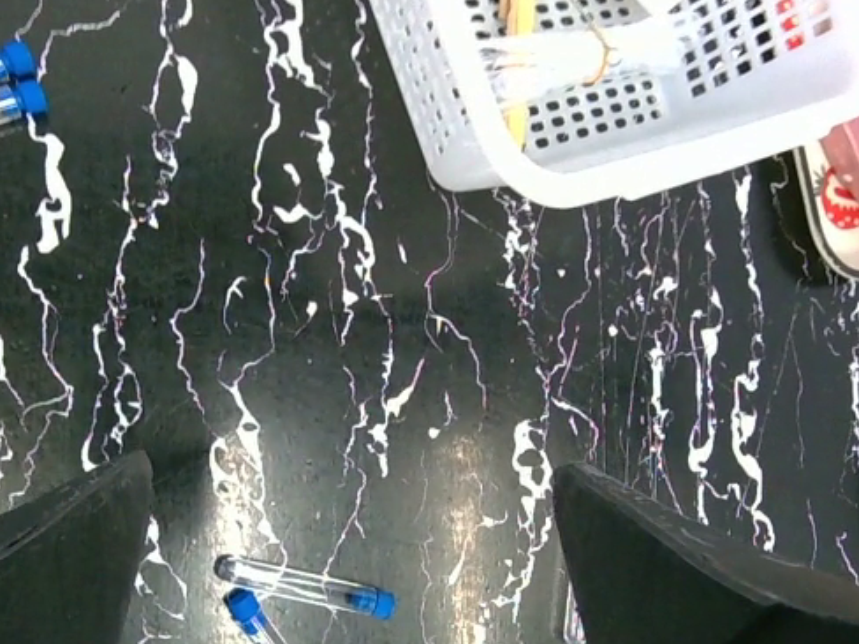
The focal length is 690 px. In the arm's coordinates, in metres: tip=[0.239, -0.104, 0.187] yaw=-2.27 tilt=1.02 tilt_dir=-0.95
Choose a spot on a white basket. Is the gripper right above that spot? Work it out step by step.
White basket: pixel (747, 95)
Spot straight below the gripper: (209, 459)
Error right in the image ≈ 0.301 m
Error up in the image ≈ 0.220 m
Image right, in the arm's axes = (cos(yaw), sin(yaw)) = (cos(-2.27), sin(-2.27)) = (-0.644, -0.765)
Image up, in the arm's axes = (-sin(yaw), cos(yaw)) = (0.765, -0.644)
Move = error right * image right + error up * image up = 0.301 * (-0.644, -0.765) + 0.220 * (0.765, -0.644) = (-0.026, -0.372) m
New position = tip + move = (0.239, -0.104) + (-0.026, -0.372) = (0.213, -0.476) m
Length of the move = sqrt((-0.026)^2 + (-0.372)^2) = 0.373 m
Lined up (within 0.02 m)? 0.373 >= 0.02, so no
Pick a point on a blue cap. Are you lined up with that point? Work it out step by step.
Blue cap: pixel (29, 94)
Spot straight below the gripper: (209, 459)
Error right in the image ≈ -0.084 m
Error up in the image ≈ 0.153 m
Image right, in the arm's axes = (cos(yaw), sin(yaw)) = (cos(-2.27), sin(-2.27)) = (-0.644, -0.765)
Image up, in the arm's axes = (-sin(yaw), cos(yaw)) = (0.765, -0.644)
Move = error right * image right + error up * image up = -0.084 * (-0.644, -0.765) + 0.153 * (0.765, -0.644) = (0.171, -0.034) m
New position = tip + move = (0.239, -0.104) + (0.171, -0.034) = (0.410, -0.138) m
Length of the move = sqrt(0.171^2 + (-0.034)^2) = 0.174 m
Lined up (within 0.02 m)? 0.174 >= 0.02, so no
